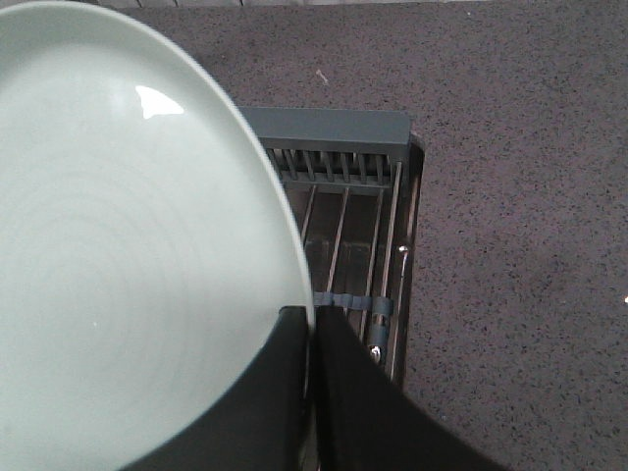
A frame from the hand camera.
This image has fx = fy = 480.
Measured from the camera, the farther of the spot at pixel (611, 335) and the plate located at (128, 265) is the spot at pixel (611, 335).
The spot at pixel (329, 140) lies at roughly 0.431 meters from the camera.
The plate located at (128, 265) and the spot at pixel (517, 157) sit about 0.330 meters from each other.
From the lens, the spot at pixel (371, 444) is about 0.064 meters away.
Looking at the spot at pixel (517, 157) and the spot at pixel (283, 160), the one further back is the spot at pixel (283, 160).
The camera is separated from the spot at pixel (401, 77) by 0.461 meters.
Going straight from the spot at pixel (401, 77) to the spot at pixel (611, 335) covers 0.278 meters.
